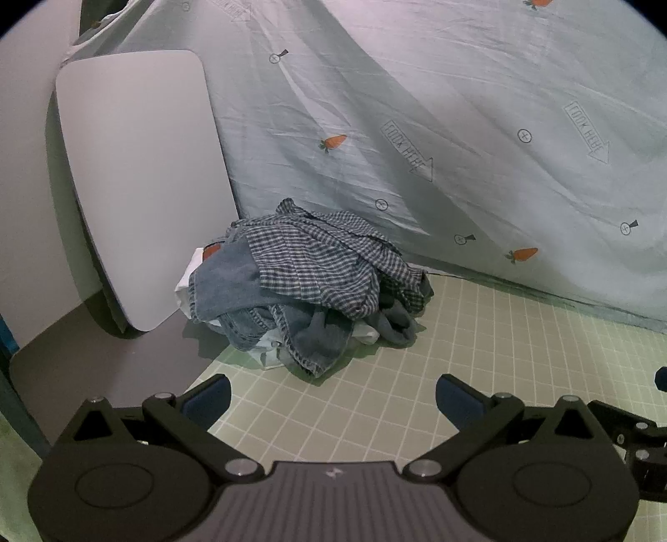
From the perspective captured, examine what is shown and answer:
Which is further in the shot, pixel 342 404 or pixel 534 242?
pixel 534 242

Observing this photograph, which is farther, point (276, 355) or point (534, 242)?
point (534, 242)

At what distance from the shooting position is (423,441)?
0.349 meters

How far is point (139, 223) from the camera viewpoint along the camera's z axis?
49.2 cm

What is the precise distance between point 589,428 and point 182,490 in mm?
107

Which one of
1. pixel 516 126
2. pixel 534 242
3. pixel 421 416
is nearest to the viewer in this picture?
pixel 421 416

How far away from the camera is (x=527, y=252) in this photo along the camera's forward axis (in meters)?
0.553

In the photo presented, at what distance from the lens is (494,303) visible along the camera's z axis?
58.9 cm

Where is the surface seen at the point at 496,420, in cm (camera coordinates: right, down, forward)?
(4.6, 3.5, 7.7)

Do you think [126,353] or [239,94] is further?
[239,94]

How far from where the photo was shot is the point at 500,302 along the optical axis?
59.2cm

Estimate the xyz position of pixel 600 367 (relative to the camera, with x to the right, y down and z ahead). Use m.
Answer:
(0.490, 0.125, 0.414)

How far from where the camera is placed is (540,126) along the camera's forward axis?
16.93 inches

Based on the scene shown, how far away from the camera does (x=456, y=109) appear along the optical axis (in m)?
0.480

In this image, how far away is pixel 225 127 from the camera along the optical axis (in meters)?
0.637

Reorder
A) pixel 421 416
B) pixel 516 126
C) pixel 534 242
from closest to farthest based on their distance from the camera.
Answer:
pixel 421 416
pixel 516 126
pixel 534 242

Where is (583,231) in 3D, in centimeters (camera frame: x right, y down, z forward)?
(49.9, -14.1, 47.6)

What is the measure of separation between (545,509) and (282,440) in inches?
14.06

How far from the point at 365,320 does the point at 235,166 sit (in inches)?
20.24

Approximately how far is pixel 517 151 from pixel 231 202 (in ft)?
2.146

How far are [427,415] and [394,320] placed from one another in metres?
0.183

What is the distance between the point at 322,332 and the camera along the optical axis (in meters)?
0.448

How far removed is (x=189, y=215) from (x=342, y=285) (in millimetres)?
388
